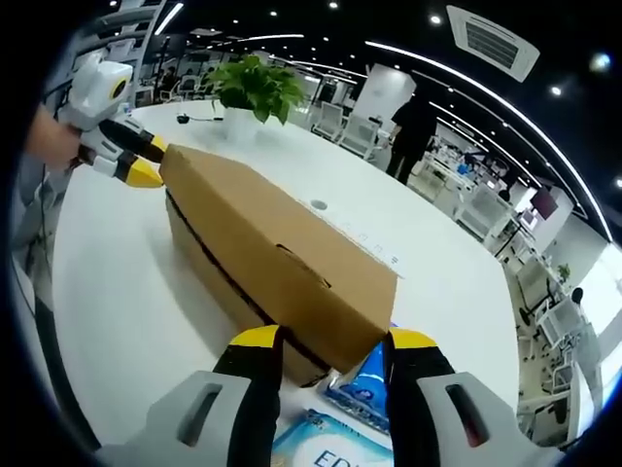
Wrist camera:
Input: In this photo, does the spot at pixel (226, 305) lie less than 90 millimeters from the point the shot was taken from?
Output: no
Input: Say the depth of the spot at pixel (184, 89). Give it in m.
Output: 3.100 meters
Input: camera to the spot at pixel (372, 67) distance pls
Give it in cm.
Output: 392.9 centimeters
